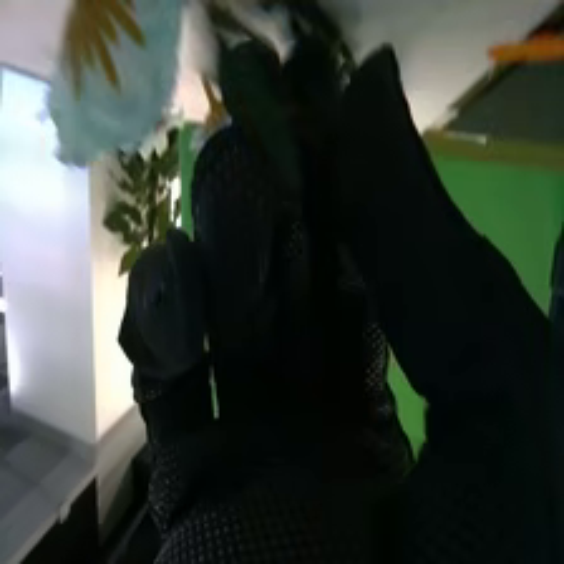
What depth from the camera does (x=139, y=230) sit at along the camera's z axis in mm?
2819

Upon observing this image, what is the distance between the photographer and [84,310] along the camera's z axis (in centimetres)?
264.9

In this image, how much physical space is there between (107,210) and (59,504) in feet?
5.048

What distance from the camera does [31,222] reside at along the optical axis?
2620mm

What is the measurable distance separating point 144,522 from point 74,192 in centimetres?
195.0

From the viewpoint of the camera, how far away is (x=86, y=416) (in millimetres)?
2772

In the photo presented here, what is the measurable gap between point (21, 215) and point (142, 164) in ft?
3.650

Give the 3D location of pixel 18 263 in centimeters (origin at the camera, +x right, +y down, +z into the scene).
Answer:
(-253.4, -9.0, 268.9)

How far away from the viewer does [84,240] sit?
256.9 centimetres

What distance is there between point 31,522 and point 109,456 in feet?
2.086

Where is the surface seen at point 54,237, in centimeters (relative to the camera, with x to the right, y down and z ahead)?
(-213.1, -21.9, 260.3)

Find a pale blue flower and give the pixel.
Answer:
[119,81]

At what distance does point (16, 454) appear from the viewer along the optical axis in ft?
9.050

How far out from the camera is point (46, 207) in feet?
8.462

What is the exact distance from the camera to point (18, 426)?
2.921 meters
